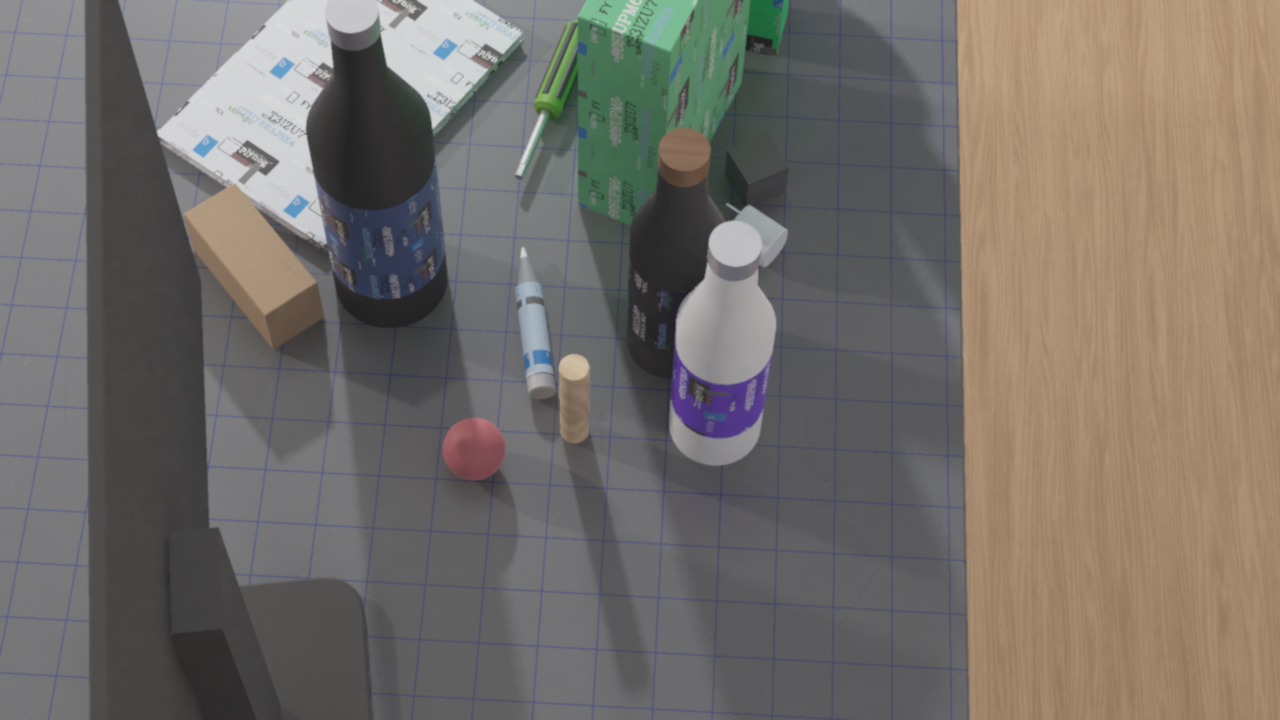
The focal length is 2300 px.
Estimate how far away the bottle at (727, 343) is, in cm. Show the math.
Actual size ≈ 5.9 cm
Opposite edges: (675, 336), (772, 350)
Apparent size = √((772 - 675)² + (350 - 336)²) = 98 px
Depth = focal length · actual size / apparent size = 2300 · 5.9 / 98 = 138.5 cm
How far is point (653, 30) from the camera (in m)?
1.39
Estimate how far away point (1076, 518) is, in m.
2.28
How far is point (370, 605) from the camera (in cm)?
144.5
